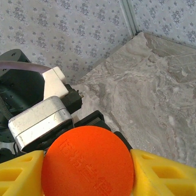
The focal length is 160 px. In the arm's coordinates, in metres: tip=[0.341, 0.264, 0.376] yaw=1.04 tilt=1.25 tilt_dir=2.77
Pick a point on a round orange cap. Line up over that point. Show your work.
Round orange cap: pixel (88, 163)
Spot straight below the gripper: (87, 158)
Error right in the image ~ 0.005 m
Error up in the image ~ -0.007 m
Image right, in the arm's axes = (cos(yaw), sin(yaw)) = (cos(1.04), sin(1.04)) = (0.506, 0.862)
Image up, in the arm's axes = (-sin(yaw), cos(yaw)) = (-0.862, 0.506)
Move = error right * image right + error up * image up = 0.005 * (0.506, 0.862) + (-0.007) * (-0.862, 0.506) = (0.009, 0.001) m
New position = tip + move = (0.341, 0.264) + (0.009, 0.001) = (0.350, 0.265) m
Distance to move = sqrt(0.009**2 + 0.001**2) = 0.009 m
Lined up before the move (within 0.02 m)? 0.009 < 0.02, so yes
